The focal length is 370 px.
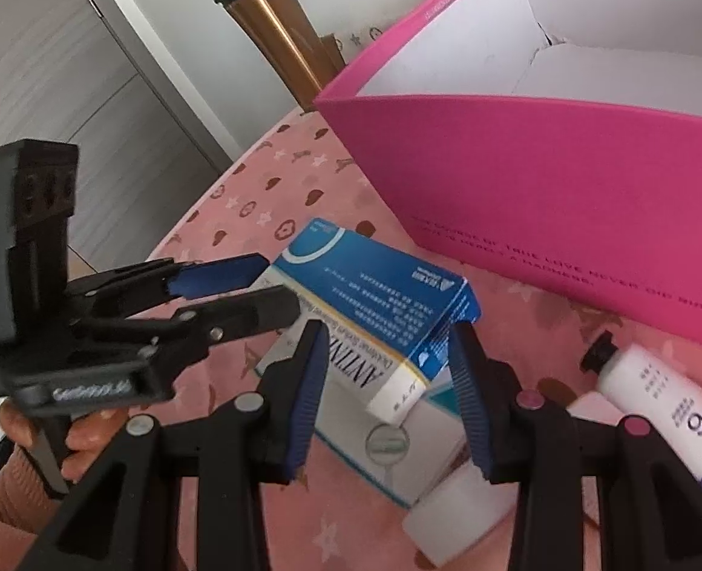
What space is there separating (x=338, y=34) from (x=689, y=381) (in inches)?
21.15

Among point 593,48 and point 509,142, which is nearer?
point 509,142

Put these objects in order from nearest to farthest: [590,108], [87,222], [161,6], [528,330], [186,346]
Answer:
[590,108] → [186,346] → [528,330] → [161,6] → [87,222]

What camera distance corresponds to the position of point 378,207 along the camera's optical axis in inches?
9.94

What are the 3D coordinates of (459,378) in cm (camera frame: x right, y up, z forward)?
(3.0, -2.7, 10.0)

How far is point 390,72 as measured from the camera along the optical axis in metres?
0.167

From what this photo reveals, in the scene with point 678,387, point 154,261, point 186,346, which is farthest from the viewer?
point 154,261

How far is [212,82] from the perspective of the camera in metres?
1.017

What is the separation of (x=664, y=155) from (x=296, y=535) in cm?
19.7

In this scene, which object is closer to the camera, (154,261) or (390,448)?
(390,448)

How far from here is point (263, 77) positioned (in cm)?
78.8

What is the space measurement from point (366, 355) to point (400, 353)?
0.014 metres

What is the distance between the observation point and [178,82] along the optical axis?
43.96 inches

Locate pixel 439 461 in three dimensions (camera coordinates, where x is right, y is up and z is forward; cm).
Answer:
(3.1, -6.6, 12.3)

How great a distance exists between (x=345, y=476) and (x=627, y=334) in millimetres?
138

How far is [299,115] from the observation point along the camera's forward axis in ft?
1.432

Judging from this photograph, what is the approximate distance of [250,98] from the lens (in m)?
0.933

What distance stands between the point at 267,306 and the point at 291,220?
0.158m

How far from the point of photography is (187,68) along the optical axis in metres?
1.060

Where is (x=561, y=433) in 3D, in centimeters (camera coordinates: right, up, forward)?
(4.2, -3.2, 6.3)

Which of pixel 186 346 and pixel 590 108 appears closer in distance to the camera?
pixel 590 108

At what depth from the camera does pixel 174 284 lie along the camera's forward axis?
0.193 metres

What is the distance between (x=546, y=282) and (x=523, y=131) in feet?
0.280
